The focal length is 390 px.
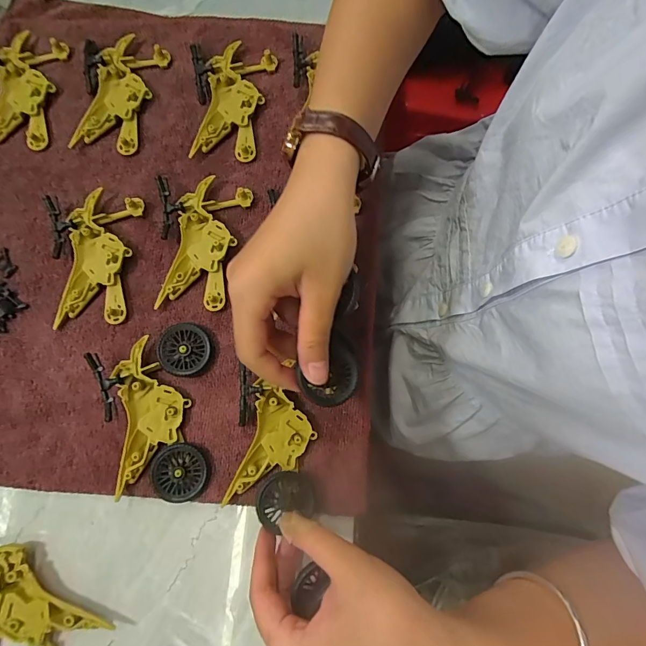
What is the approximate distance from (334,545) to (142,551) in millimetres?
143

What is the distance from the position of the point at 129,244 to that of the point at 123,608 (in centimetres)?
25.4

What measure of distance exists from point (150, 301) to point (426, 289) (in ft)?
0.803

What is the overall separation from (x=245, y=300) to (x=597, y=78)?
0.643ft

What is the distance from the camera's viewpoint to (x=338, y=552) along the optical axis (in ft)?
0.702

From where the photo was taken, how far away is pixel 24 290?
291mm

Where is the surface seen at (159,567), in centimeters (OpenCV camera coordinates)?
(-11.1, 16.6, 26.6)

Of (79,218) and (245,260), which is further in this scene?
(79,218)

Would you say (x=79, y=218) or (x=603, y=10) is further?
(x=79, y=218)

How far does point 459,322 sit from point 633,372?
161 mm

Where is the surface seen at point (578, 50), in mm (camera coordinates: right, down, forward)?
(127, -136, 194)

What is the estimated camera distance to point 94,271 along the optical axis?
0.941 ft

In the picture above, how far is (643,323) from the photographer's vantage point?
0.169 meters

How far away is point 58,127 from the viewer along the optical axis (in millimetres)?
317

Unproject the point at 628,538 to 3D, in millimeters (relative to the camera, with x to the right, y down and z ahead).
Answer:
(173, 122, 221)

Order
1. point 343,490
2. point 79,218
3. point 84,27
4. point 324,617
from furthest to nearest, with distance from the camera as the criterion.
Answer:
point 84,27
point 79,218
point 343,490
point 324,617

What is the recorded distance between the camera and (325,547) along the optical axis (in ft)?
0.711

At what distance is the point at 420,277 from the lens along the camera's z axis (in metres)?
0.387

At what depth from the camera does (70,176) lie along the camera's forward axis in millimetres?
307

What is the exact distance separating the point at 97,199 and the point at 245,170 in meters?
0.114

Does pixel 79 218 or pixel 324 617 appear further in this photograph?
pixel 79 218

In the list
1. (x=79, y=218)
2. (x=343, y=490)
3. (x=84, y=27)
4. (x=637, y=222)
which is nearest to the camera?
(x=637, y=222)

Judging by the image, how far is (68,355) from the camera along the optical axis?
0.926ft
